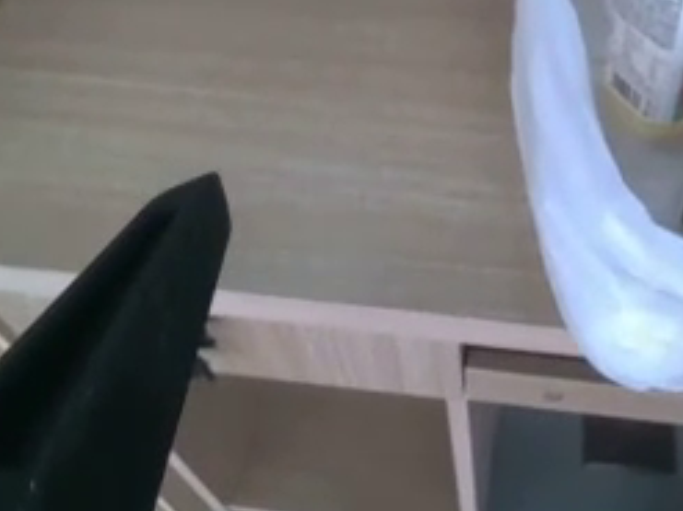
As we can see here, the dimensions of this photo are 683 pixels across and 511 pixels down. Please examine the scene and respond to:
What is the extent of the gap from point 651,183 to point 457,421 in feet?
0.823

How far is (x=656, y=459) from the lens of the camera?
3.469 feet

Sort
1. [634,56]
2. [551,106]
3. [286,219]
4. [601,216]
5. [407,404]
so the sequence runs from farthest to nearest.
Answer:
1. [407,404]
2. [286,219]
3. [634,56]
4. [551,106]
5. [601,216]

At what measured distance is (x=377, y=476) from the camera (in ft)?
3.236

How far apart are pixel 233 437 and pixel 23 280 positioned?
523mm

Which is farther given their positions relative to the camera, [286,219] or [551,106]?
[286,219]

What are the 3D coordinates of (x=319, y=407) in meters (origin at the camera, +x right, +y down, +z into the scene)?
(-0.021, 0.169, 1.038)

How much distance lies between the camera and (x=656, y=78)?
1.446 ft

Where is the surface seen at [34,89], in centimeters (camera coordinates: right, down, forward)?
(-17.1, -9.4, 54.8)

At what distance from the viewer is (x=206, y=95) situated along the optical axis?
0.531m

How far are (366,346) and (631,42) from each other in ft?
0.724

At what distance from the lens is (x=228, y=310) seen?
1.560 ft

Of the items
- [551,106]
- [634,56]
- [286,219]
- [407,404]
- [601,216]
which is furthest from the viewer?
[407,404]

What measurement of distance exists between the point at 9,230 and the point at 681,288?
0.338 meters

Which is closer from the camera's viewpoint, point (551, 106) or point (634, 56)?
point (551, 106)

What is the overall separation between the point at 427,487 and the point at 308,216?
0.572m

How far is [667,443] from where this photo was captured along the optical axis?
3.501ft

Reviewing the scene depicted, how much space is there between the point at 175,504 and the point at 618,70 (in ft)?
2.310

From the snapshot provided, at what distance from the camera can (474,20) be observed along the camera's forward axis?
1.770 ft

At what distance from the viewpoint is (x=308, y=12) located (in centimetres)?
55.8

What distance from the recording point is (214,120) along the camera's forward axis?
52.1 cm

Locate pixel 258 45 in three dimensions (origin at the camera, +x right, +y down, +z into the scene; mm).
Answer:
(-47, -123, 548)

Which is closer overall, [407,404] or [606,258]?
[606,258]
